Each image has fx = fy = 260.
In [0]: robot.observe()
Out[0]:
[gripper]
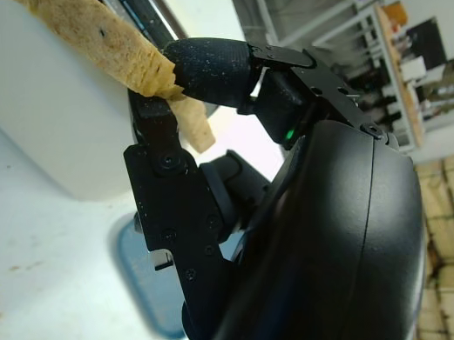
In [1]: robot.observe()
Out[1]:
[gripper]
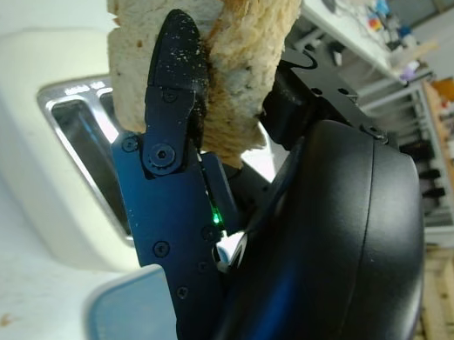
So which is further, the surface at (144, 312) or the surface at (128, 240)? the surface at (144, 312)
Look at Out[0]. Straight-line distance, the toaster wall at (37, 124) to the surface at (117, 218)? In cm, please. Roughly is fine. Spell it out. fourteen centimetres
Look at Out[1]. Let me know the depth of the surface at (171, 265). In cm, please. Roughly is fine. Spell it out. seven centimetres
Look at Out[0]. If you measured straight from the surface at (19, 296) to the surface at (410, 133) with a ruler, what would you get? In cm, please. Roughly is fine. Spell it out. three hundred fifty-nine centimetres
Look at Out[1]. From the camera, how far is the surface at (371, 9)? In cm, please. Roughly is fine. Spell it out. one hundred sixty-five centimetres
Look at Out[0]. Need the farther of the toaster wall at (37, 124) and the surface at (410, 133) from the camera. the surface at (410, 133)
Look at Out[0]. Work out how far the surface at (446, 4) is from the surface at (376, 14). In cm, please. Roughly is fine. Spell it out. one hundred forty-two centimetres
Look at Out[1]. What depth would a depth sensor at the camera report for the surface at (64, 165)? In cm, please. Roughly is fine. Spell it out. twenty-one centimetres
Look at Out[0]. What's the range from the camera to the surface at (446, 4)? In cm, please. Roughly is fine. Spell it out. three hundred thirty-seven centimetres
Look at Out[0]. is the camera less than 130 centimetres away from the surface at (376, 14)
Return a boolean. false
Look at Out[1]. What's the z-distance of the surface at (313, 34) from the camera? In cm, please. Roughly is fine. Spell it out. two hundred forty centimetres
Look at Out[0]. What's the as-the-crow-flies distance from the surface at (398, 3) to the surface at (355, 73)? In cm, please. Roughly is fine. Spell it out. one hundred twenty centimetres
